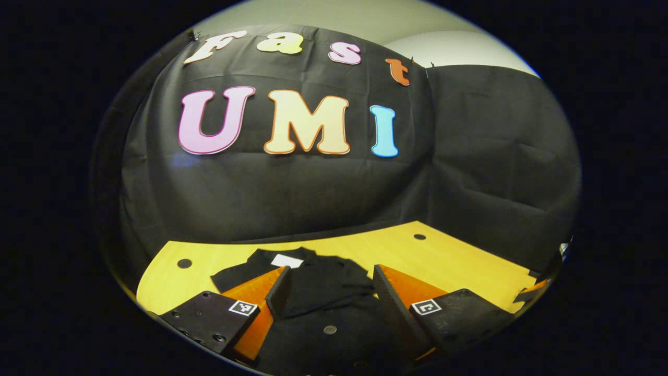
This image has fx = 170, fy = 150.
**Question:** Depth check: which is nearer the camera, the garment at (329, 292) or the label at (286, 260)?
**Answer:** The garment.

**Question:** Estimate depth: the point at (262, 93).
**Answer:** 48.6 cm, roughly.

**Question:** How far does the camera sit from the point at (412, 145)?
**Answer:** Approximately 76.6 cm.

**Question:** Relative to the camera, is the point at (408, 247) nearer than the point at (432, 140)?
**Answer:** yep

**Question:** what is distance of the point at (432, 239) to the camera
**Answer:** Roughly 54.4 cm from the viewpoint.

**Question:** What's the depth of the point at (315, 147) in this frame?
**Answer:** Close to 58.7 cm.

